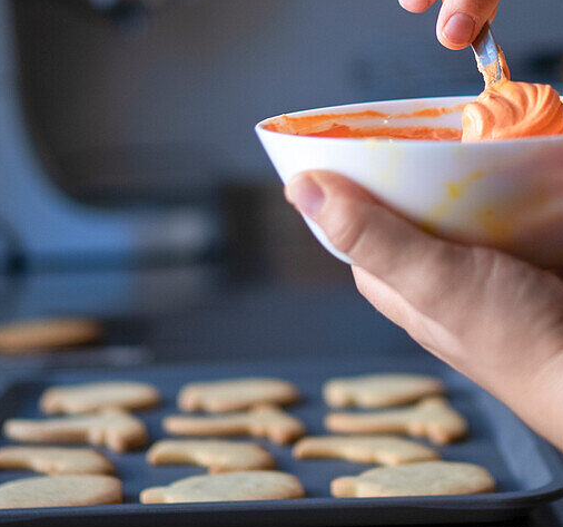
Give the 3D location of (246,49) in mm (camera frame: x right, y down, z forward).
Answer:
(-57, -350, 2100)

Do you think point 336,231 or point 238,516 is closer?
point 336,231

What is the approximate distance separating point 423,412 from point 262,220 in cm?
114

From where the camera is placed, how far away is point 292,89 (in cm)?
211

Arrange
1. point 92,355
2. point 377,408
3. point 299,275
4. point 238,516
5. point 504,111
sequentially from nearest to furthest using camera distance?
point 504,111 < point 238,516 < point 377,408 < point 92,355 < point 299,275

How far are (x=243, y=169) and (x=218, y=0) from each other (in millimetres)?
280

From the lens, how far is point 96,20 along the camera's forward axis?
2.07m

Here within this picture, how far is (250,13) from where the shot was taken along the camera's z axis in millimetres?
2094

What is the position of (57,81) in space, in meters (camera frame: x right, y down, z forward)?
(-0.37, -0.30, 2.09)

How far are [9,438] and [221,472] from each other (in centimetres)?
22

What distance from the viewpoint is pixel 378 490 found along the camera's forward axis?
0.80m

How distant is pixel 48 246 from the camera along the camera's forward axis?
186 cm

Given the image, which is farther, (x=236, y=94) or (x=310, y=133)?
(x=236, y=94)

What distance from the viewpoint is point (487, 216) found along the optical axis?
1.92 feet

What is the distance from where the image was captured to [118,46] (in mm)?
2088

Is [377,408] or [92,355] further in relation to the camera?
[92,355]

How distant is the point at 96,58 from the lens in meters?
2.09

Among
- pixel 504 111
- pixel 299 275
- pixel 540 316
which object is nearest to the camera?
pixel 540 316

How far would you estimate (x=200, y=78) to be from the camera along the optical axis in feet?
6.89

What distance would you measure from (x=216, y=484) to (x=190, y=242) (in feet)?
3.38

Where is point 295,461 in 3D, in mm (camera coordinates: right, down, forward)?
(9, 138, 923)

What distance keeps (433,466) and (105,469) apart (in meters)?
0.22

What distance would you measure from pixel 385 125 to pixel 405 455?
10.1 inches
